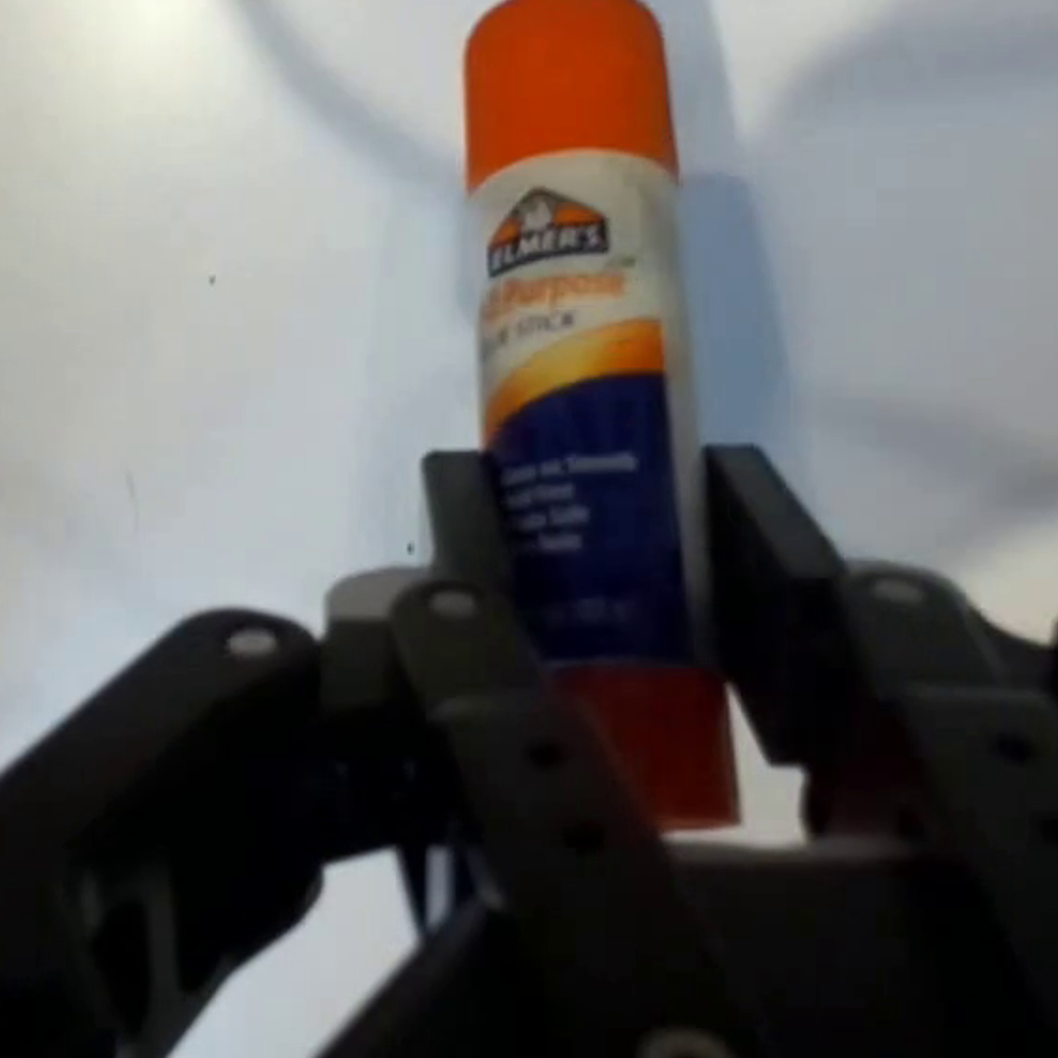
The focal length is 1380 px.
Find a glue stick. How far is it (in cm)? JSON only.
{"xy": [565, 70], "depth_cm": 17.8}
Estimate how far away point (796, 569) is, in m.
0.136
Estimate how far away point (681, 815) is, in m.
0.149
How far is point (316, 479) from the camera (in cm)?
27.0
